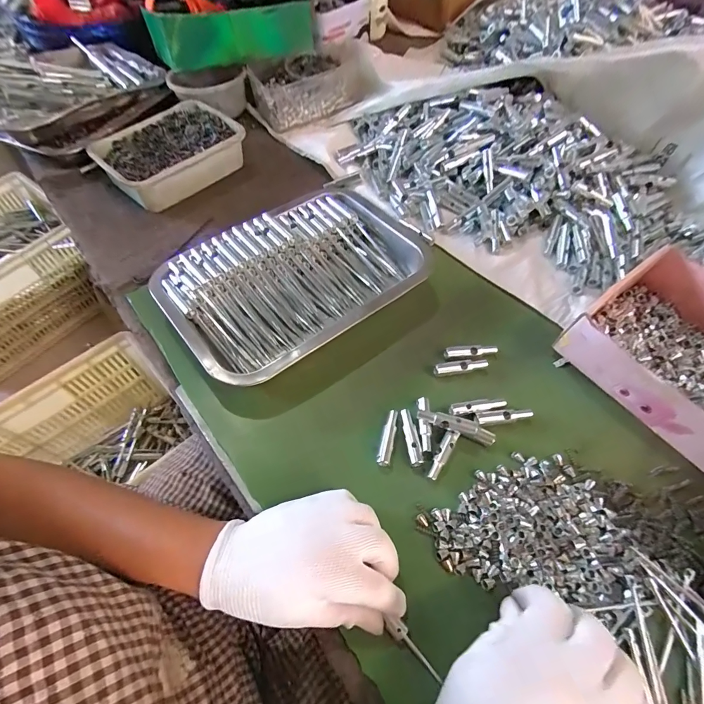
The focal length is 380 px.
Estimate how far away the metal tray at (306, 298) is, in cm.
39.9
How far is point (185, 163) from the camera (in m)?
0.489
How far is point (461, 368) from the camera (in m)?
0.362
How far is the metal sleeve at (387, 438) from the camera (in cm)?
33.4
